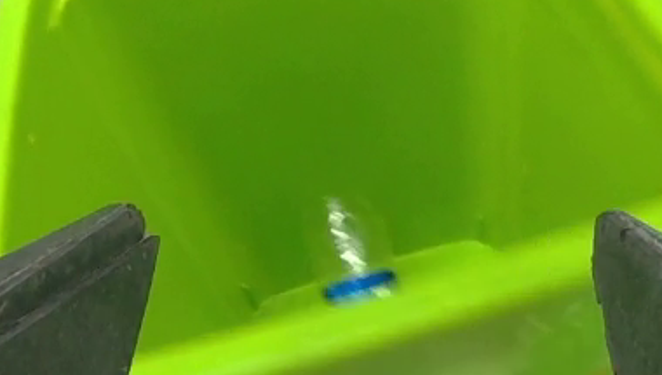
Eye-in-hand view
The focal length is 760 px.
- closest to lens, the surface at <37, 156> or the surface at <499, 217>: The surface at <37, 156>
- the surface at <507, 13>–the surface at <157, 119> distance: 23 centimeters
- more distant of the surface at <317, 196> / the surface at <216, 23>: The surface at <317, 196>
- viewer distance to the surface at <507, 13>: 46 centimeters
- the surface at <216, 9> depth (from camera): 45 centimeters
- dist the surface at <37, 156> to the surface at <216, 23>: 17 centimeters
